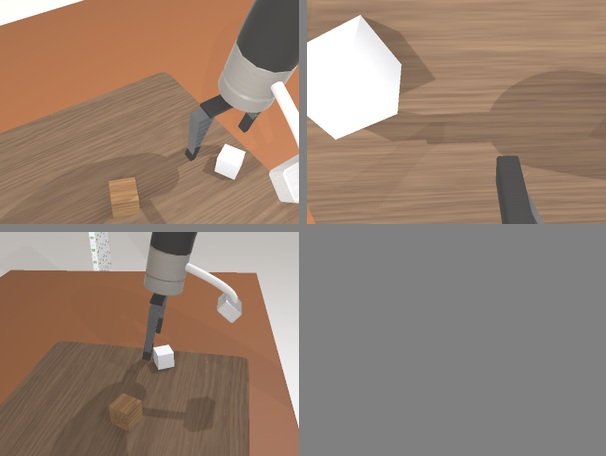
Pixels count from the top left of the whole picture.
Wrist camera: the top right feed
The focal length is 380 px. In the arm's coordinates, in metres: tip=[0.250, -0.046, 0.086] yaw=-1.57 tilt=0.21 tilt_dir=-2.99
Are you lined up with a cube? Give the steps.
Cube: at (345, 79)
Spot straight below the gripper: (388, 83)
Offset right in the picture ≈ -0.010 m
Offset up in the picture ≈ 0.035 m
Picture right, in the arm's axes = (cos(yaw), sin(yaw)) = (cos(-1.57), sin(-1.57)) = (0.001, -1.000)
Picture up, in the arm's axes = (-sin(yaw), cos(yaw)) = (1.000, 0.001)
Move = offset right · picture right + offset up · picture up = -0.010 · (0.001, -1.000) + 0.035 · (1.000, 0.001) = (0.035, 0.010) m
New position = tip + move = (0.250, -0.046) + (0.035, 0.010) = (0.285, -0.036) m
Distance to move = √(0.035² + 0.010²) = 0.036 m
Lined up (within 0.02 m)? 0.036 ≥ 0.02, so no
